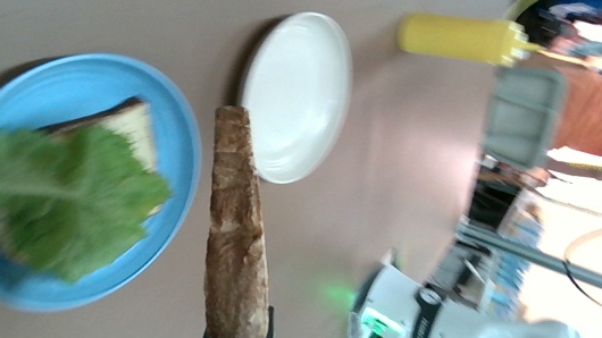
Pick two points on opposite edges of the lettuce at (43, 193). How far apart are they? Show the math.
Physical size ~ 9.7 cm
Edge pixels: (11, 239), (92, 126)
Size in the image = sqrt((92 - 11)**2 + (239 - 126)**2) = 139 px
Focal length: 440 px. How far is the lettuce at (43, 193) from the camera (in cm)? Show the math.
Depth = focal length * physical size / size in the image = 440 * 9.7 / 139 = 30.7 cm
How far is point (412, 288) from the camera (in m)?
0.943
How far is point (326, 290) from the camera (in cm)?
80.1
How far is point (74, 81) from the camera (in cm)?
31.8
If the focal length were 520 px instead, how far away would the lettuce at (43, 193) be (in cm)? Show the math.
Depth = focal length * physical size / size in the image = 520 * 9.7 / 139 = 36.3 cm
